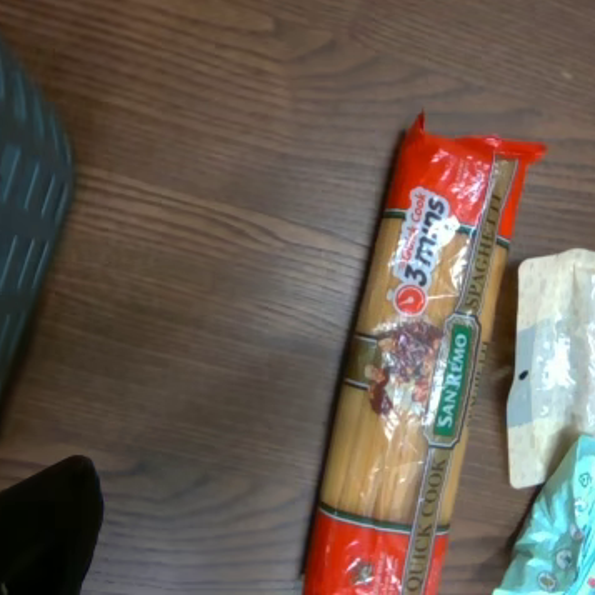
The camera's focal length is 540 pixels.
Operator: Measure the gap from the fingertips to the pale green packet at pixel 592,510.
Robot: about 11.9 inches
